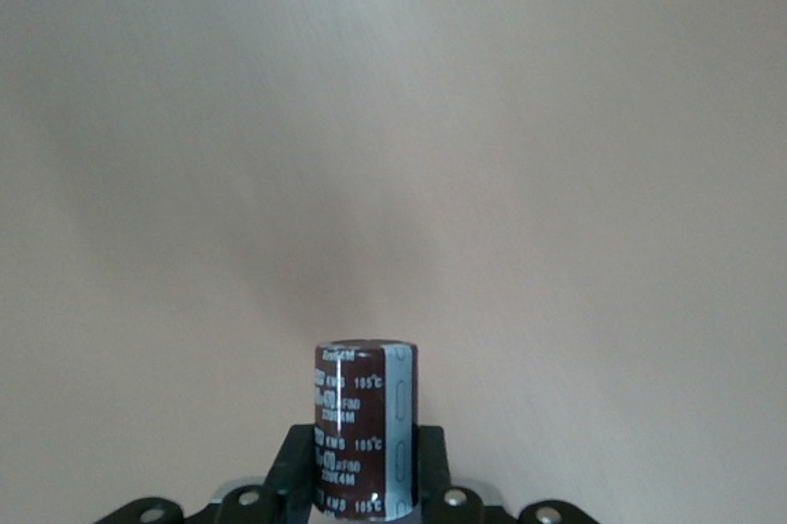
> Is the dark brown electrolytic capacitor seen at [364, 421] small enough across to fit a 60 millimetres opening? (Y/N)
Y
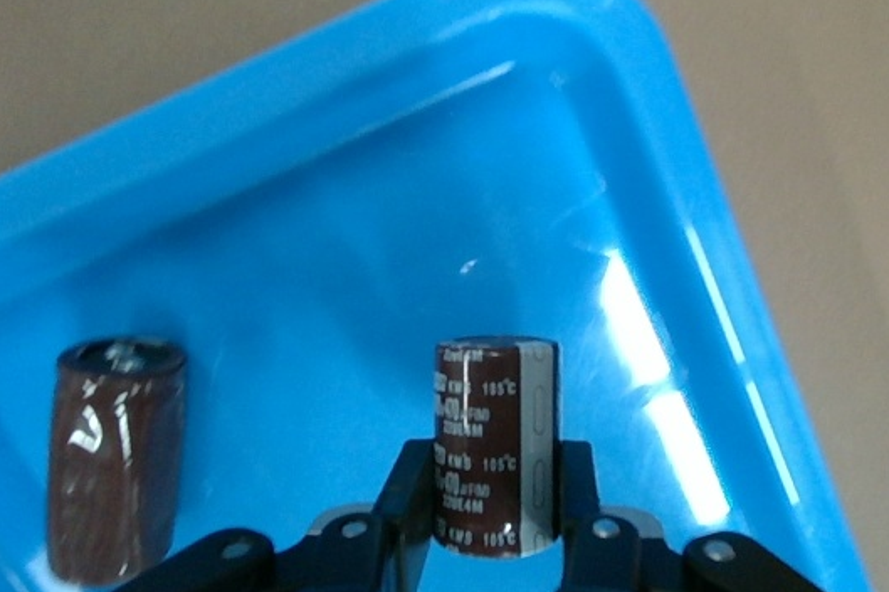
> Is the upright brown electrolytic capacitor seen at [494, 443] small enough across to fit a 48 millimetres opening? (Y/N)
Y
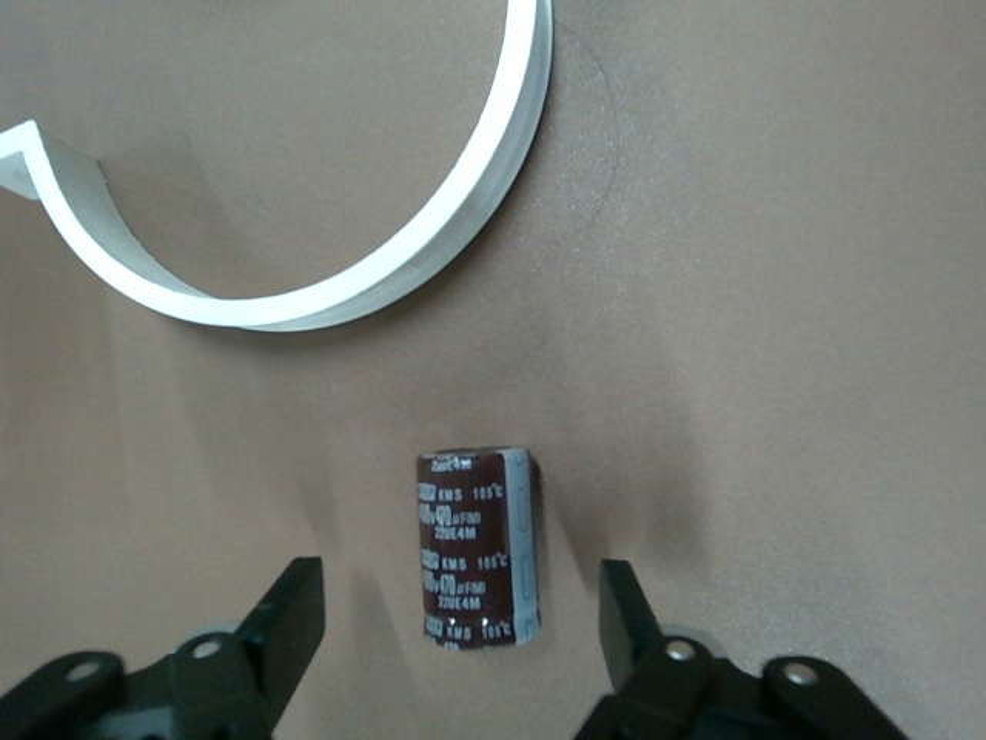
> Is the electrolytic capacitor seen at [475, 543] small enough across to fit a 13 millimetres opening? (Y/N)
N
